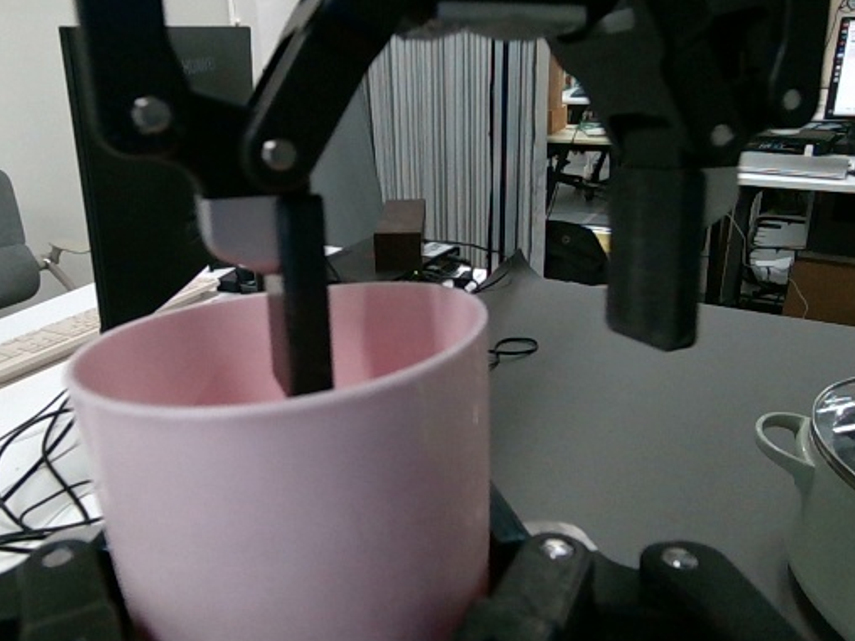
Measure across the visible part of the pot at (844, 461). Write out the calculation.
Physical span ≈ 17.2 cm
Edges: (828, 387), (828, 621)
Span in the image = 621 − 387 = 234 px
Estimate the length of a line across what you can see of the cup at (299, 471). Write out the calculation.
Physical span ≈ 6.1 cm
Edges: (93, 471), (488, 471)
Span in the image = 488 − 93 = 395 px
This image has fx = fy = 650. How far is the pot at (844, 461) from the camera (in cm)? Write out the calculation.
Distance = focal length × physical span / span in the image = 650 × 17.2 / 234 = 47.8 cm
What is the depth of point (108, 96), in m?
0.10
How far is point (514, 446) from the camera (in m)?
0.72
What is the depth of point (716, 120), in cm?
14.0
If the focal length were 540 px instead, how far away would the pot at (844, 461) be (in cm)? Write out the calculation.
Distance = focal length × physical span / span in the image = 540 × 17.2 / 234 = 39.7 cm
